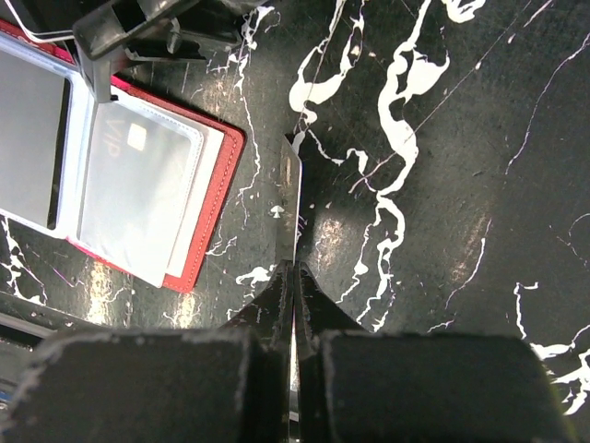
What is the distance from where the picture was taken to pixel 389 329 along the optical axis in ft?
0.677

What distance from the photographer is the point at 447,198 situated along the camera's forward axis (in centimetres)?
17.3

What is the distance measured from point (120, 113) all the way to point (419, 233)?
157 mm

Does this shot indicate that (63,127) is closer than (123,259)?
Yes

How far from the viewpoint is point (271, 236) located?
0.195 m

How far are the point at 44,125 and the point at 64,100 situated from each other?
1.9 cm

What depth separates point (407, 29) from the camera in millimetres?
148

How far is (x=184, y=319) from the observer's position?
0.228m

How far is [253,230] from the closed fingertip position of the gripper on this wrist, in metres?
0.054

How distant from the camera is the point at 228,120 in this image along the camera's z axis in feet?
0.574

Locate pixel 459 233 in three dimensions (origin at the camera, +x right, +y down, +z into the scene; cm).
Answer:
(8.0, 0.4, 17.8)

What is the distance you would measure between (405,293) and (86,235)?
0.180 m

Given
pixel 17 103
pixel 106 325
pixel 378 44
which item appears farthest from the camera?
pixel 106 325

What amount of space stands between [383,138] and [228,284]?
0.119 meters

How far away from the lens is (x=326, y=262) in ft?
0.644

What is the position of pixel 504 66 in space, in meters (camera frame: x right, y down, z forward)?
(0.085, -0.066, 0.148)

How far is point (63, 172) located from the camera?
187mm

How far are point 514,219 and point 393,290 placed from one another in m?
0.069

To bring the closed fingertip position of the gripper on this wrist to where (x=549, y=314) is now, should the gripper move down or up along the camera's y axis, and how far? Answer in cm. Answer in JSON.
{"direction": "down", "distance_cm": 2.7}

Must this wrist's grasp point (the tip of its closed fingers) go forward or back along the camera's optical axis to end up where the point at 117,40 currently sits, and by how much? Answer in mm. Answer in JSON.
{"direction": "back", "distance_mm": 57}

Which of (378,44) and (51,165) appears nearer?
(378,44)

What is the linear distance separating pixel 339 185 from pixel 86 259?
0.538 feet

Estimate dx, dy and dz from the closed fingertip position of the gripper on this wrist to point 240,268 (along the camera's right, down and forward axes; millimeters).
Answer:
(-32, 5, 57)

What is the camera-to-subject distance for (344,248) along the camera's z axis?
191mm

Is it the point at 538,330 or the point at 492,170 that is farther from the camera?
the point at 538,330

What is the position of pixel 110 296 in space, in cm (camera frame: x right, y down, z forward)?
(-12.2, 4.6, 23.1)

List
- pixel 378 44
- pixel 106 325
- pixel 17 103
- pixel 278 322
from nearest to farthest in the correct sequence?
pixel 278 322, pixel 378 44, pixel 17 103, pixel 106 325
